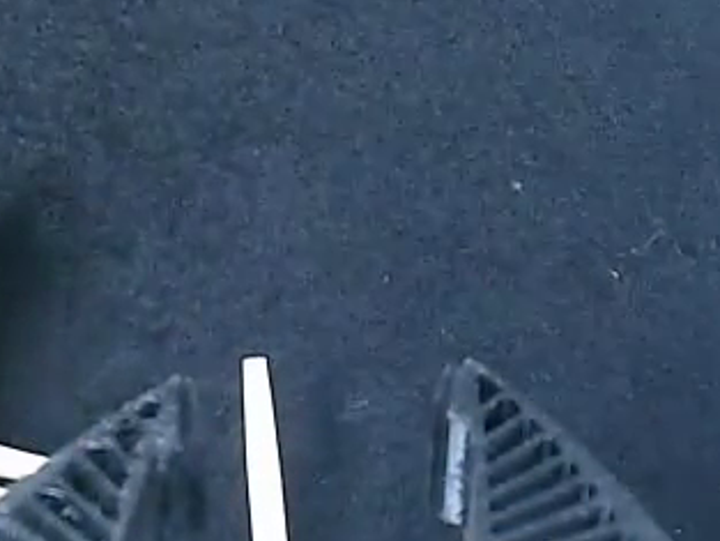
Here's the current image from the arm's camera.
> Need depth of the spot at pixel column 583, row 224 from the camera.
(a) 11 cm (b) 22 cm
(b) 22 cm
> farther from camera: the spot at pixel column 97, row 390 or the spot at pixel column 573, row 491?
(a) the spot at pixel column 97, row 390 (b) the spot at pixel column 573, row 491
(a) the spot at pixel column 97, row 390
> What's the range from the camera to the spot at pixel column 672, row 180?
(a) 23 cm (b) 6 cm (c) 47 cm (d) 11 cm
(a) 23 cm
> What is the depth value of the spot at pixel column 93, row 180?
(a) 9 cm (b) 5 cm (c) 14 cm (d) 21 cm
(d) 21 cm
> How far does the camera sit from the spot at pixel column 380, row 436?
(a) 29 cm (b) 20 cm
(b) 20 cm
